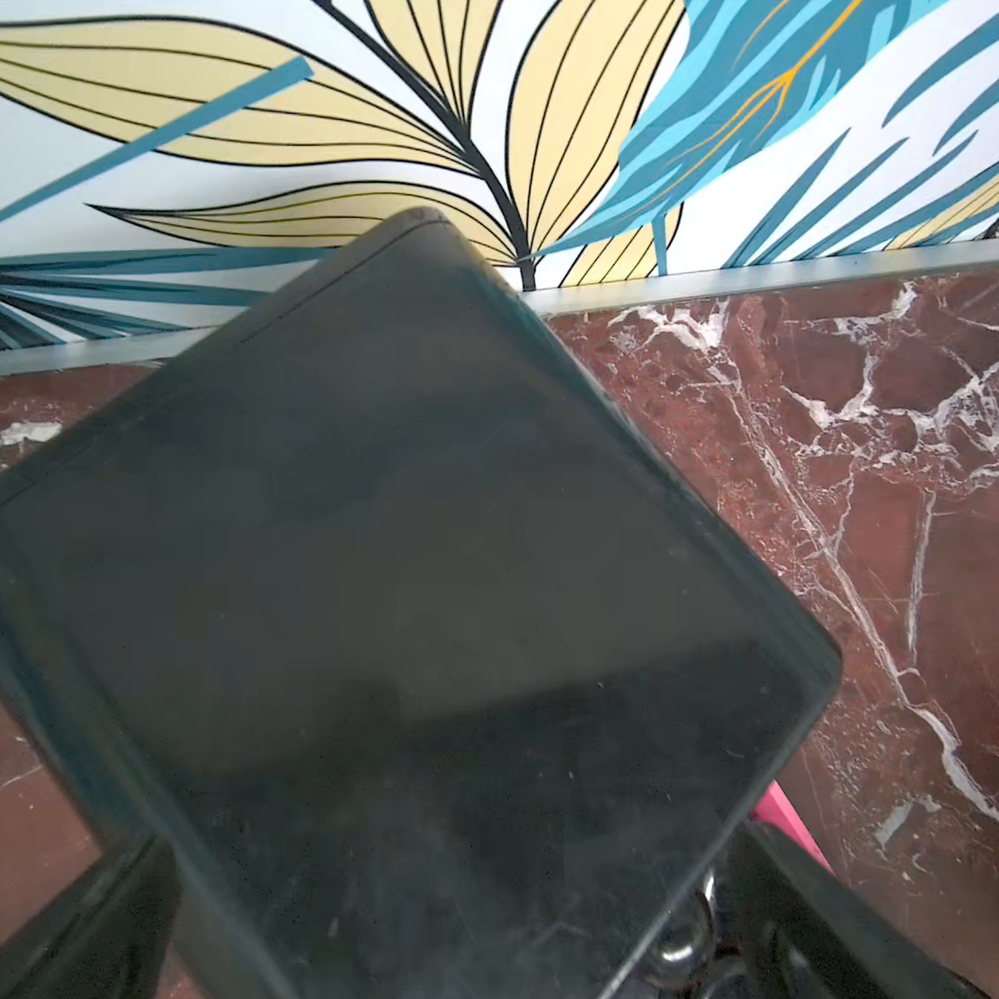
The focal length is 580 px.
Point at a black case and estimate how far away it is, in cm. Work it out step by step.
Position in the image: (368, 627)
Edge pixels: (192, 349), (625, 968)
Apparent span = √((625 − 192)² + (968 − 349)²) = 755 px
Real span ≈ 18.8 cm
Depth = focal length × real span / apparent span = 580 × 18.8 / 755 = 14.4 cm
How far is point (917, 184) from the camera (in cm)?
43.7
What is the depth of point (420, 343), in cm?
17.9
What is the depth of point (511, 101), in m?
0.30
